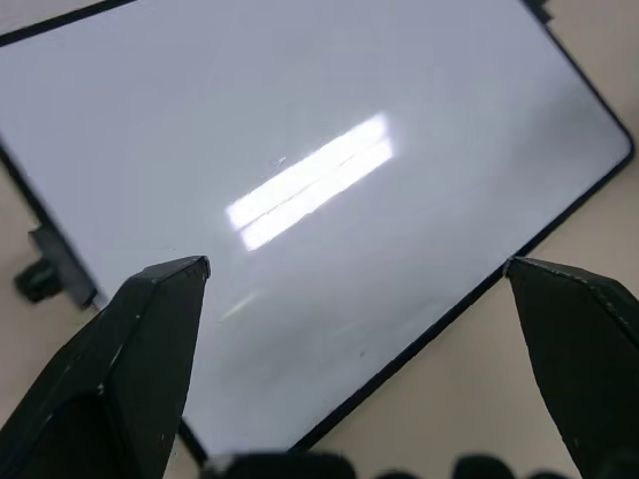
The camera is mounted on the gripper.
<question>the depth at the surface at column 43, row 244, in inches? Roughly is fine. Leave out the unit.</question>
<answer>7</answer>
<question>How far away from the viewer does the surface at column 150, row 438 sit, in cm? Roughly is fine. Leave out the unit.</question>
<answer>7</answer>
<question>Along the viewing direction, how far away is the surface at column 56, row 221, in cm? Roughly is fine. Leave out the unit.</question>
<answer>17</answer>
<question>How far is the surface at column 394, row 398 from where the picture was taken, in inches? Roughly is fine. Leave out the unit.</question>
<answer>7</answer>
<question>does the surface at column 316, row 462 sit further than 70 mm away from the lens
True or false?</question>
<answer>false</answer>
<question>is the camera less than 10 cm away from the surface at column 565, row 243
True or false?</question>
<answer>false</answer>
